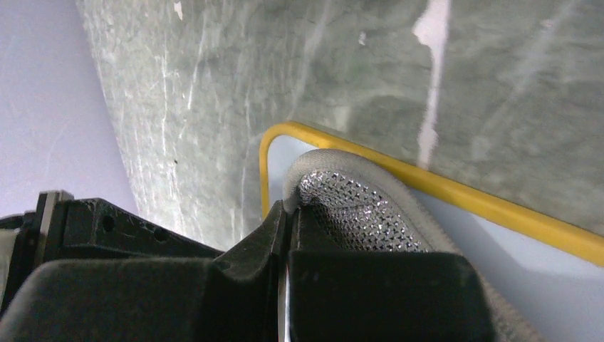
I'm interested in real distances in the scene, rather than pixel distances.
For the log: distance between pixel <370, 240> and pixel <420, 239>? Tell me briefly.

Just about 1.8 centimeters.

what is distance of pixel <387, 216> to the camera
Tell me briefly.

The camera is 11.0 centimeters from pixel <387, 216>.

distance camera pixel <18, 166>
Tell me briefly.

It's roughly 42.5 centimeters from the lens.

Camera distance of pixel <370, 240>? Tell me briefly.

Maybe 11.5 centimeters.

What's the distance to pixel <420, 239> from the camera position? Tell me briefly.

Close to 10.4 centimeters.

